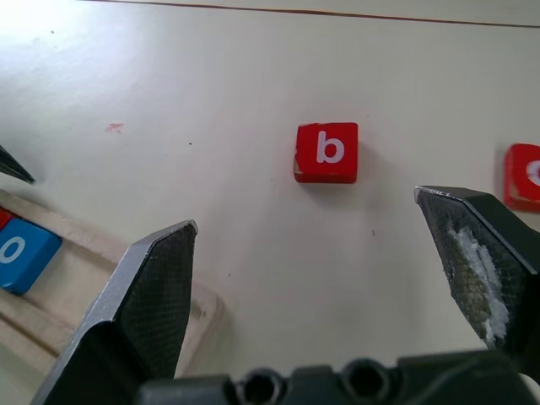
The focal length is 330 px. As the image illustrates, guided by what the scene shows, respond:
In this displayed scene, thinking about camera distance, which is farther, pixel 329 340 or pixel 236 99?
pixel 236 99

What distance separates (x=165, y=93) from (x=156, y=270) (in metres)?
0.154

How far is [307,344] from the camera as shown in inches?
4.98

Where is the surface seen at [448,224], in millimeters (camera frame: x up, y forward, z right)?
(-6, 84, 47)

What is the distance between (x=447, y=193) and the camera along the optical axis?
84 millimetres

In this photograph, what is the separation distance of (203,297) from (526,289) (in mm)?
109

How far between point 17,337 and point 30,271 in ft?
0.096

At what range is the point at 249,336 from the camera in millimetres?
129

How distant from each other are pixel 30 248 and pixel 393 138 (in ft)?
0.603

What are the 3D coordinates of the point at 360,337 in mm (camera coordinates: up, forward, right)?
(-52, 126, 36)

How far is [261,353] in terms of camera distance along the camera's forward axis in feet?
0.412

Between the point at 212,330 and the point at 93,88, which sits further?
the point at 93,88

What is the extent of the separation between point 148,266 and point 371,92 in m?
0.163

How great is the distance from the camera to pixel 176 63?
8.41 inches

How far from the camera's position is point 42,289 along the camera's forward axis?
5.75 inches

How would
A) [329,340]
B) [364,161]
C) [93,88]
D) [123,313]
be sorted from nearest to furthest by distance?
[123,313] → [329,340] → [364,161] → [93,88]

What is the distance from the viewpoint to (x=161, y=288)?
78 mm

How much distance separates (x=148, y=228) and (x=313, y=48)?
0.148 meters

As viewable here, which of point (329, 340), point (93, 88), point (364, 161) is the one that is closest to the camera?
point (329, 340)

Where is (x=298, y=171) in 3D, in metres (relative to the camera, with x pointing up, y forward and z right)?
(0.014, 0.154, 0.015)

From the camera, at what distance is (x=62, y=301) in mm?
141

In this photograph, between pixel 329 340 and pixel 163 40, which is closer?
pixel 329 340

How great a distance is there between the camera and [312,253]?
145mm
